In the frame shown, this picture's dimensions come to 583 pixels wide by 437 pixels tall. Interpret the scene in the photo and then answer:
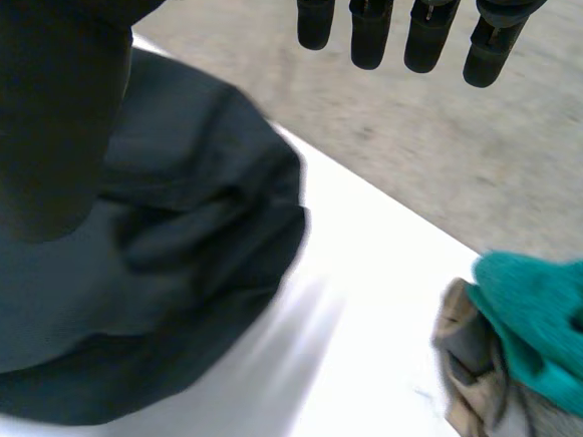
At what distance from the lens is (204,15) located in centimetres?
69.6

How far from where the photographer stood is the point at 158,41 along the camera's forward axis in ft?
2.457

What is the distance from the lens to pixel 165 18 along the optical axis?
0.724 m

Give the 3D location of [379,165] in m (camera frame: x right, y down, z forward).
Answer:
(0.147, -0.088, 0.655)

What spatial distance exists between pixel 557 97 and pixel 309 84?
36.4cm

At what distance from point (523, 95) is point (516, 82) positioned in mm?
21

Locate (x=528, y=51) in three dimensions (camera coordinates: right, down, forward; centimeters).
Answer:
(31.6, -22.3, 51.2)

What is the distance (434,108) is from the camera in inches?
23.07

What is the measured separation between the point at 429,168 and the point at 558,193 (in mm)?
183

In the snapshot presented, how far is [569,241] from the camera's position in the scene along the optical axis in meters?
0.580

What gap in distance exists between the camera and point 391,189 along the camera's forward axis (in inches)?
26.00

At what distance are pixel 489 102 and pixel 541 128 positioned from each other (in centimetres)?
7.9

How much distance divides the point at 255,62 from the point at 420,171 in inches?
13.56

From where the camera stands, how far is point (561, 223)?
575mm

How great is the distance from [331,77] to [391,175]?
19.0 cm

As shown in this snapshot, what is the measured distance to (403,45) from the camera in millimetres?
569

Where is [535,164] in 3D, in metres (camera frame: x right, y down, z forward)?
(0.352, -0.078, 0.561)

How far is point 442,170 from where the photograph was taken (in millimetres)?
616
